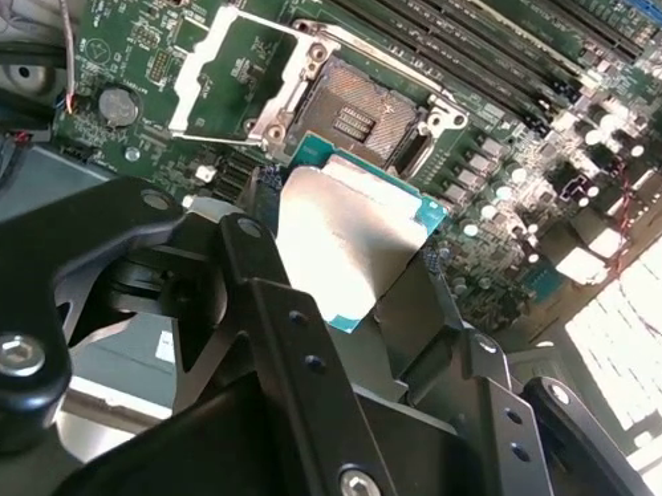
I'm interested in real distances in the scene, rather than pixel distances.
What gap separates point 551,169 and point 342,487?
278 millimetres

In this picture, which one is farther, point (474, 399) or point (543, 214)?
point (543, 214)

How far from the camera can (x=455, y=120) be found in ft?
0.927

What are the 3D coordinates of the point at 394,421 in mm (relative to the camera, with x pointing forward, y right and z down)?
(87, 11, 29)

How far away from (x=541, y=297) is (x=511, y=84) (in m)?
0.138

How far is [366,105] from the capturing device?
0.275 metres

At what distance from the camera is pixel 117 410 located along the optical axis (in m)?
0.182

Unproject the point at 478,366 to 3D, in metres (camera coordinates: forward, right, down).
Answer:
(0.112, 0.031, 0.025)

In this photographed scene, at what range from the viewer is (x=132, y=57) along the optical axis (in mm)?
261

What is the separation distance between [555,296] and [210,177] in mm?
219

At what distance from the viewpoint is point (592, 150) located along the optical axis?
0.968 ft

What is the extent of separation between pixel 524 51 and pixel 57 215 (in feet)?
0.794

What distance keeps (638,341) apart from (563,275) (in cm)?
6.6

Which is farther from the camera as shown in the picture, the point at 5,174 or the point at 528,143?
the point at 528,143

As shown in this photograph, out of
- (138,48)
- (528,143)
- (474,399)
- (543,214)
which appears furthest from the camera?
(543,214)

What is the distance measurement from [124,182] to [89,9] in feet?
0.629

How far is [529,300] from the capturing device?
0.344 m

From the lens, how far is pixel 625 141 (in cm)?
29.1

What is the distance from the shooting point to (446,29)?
0.840 ft

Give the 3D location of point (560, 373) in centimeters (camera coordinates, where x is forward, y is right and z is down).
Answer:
(29.1, 12.5, 6.9)

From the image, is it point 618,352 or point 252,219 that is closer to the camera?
point 252,219

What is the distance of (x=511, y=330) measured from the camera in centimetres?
34.7

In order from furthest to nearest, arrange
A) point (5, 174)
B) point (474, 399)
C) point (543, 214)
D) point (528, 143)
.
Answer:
point (543, 214)
point (528, 143)
point (5, 174)
point (474, 399)
